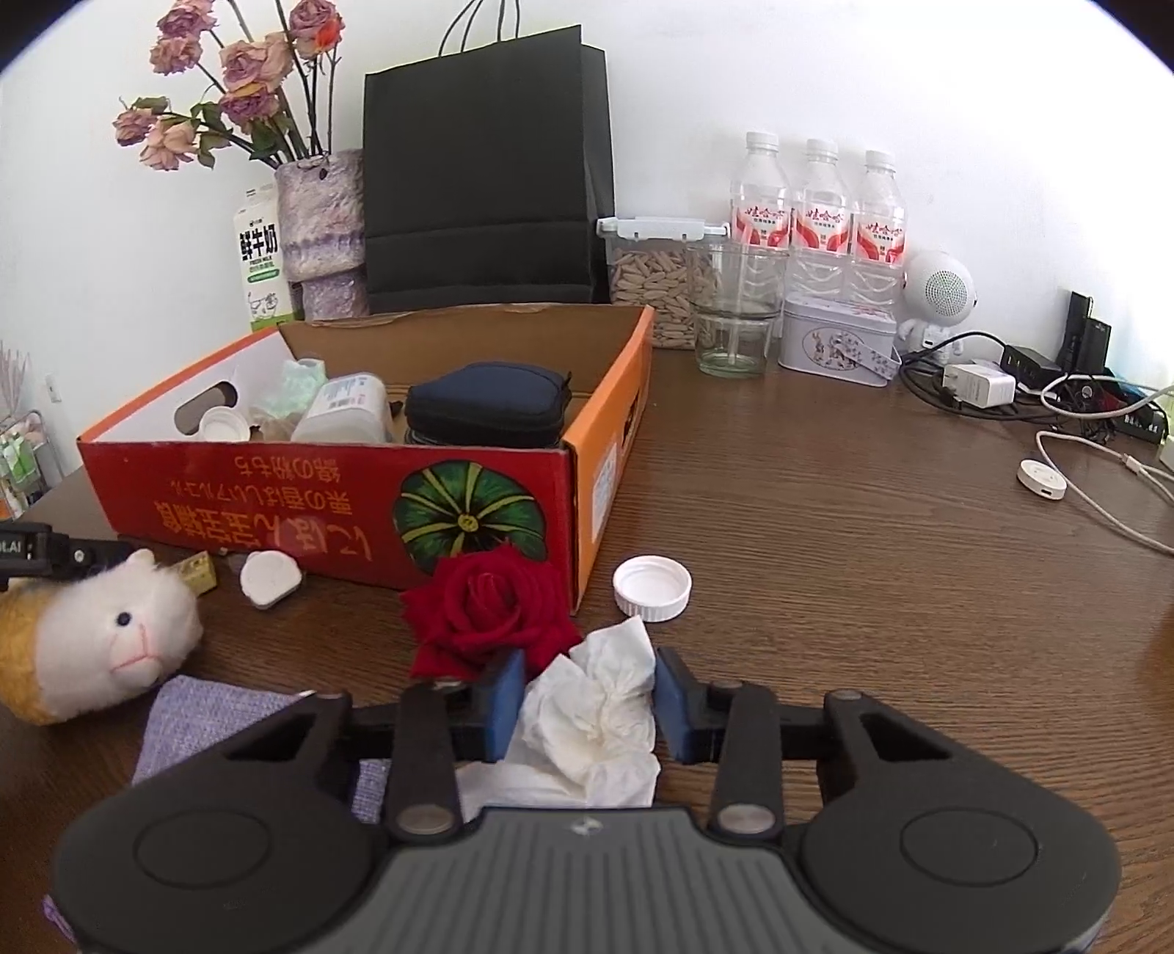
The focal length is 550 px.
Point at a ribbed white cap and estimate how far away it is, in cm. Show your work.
Location: (654, 588)
Edges: (613, 588), (690, 588)
Apparent size = 690 - 613 = 77 px
Actual size ≈ 3.0 cm
Depth = focal length · actual size / apparent size = 550 · 3.0 / 77 = 21.4 cm
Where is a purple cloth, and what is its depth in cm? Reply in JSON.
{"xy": [193, 713], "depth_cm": 14.4}
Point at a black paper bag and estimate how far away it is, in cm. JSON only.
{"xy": [486, 150], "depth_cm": 42.5}
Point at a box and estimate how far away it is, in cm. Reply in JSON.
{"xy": [646, 249], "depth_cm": 45.3}
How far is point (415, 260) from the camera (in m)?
0.504
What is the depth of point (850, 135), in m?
0.415
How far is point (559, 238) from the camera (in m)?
0.458
